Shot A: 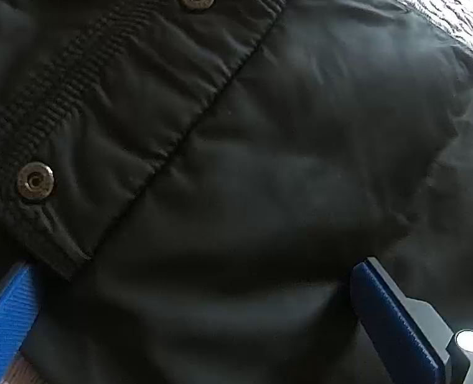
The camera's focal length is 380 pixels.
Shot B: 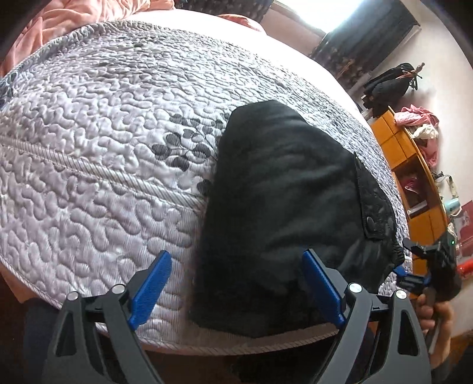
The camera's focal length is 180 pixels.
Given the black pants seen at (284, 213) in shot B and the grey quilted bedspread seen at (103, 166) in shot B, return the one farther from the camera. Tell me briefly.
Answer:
The grey quilted bedspread, I'd say.
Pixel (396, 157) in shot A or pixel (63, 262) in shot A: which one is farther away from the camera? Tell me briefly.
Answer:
pixel (396, 157) in shot A
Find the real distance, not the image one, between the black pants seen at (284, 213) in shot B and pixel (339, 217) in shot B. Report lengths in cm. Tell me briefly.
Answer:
I get 6.0 cm.
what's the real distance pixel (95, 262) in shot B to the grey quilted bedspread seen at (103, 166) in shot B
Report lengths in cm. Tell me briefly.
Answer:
Just about 10.3 cm.
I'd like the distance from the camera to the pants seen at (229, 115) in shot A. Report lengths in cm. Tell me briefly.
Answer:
11.4 cm or so.
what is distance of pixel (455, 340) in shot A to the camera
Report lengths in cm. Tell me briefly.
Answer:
About 7.3 cm.
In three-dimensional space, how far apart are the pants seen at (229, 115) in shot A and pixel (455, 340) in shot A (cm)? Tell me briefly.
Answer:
Roughly 8.8 cm in a straight line.
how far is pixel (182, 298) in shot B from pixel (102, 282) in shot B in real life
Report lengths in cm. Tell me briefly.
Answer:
The distance is about 7.8 cm.
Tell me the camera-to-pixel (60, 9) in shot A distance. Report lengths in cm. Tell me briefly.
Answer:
10.8 cm from the camera.
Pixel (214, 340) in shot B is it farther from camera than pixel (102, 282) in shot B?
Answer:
yes
